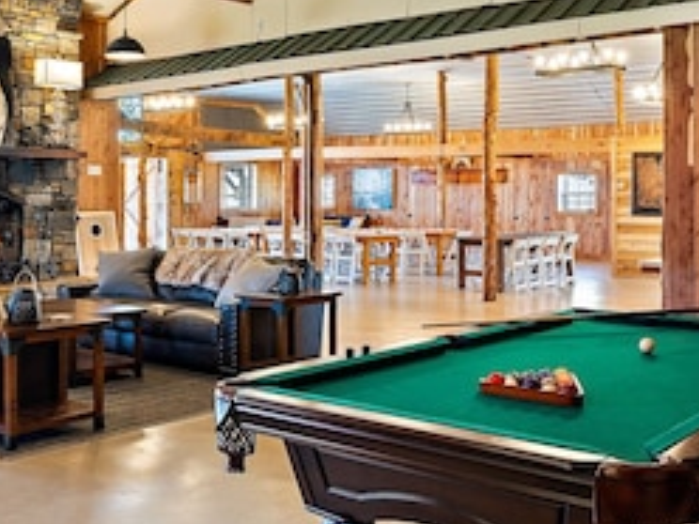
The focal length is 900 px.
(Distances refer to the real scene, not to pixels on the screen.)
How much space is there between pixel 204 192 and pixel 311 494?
1788 cm

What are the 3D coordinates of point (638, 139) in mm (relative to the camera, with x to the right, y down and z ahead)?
(4743, -2027, 14775)

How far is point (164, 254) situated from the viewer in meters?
8.06

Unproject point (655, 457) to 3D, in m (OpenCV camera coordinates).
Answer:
(0.68, 0.44, 2.03)

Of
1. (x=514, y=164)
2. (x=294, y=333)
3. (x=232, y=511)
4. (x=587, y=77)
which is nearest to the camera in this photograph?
(x=232, y=511)

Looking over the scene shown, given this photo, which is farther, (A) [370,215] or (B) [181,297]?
(A) [370,215]

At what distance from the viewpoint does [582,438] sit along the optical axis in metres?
2.21

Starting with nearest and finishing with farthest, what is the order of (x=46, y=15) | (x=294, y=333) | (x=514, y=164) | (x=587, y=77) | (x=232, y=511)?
1. (x=232, y=511)
2. (x=294, y=333)
3. (x=46, y=15)
4. (x=587, y=77)
5. (x=514, y=164)

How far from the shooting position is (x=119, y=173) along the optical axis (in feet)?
40.9

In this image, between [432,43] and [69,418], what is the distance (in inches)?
190

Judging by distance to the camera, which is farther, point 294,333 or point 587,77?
point 587,77

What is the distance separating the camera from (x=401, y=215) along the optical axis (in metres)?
20.0

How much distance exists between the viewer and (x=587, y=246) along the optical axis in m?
18.0

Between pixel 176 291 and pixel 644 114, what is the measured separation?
411 inches

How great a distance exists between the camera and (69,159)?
10853 millimetres

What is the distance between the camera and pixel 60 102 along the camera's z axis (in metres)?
11.0

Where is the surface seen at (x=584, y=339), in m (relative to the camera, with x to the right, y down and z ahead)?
(0.99, 0.32, 3.82)

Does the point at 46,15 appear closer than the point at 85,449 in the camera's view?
No

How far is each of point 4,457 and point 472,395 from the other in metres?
3.12

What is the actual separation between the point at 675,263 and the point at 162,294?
429 cm

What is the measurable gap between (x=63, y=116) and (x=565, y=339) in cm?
876

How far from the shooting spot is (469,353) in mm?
3447

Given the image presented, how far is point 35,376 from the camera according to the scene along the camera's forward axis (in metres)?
5.50
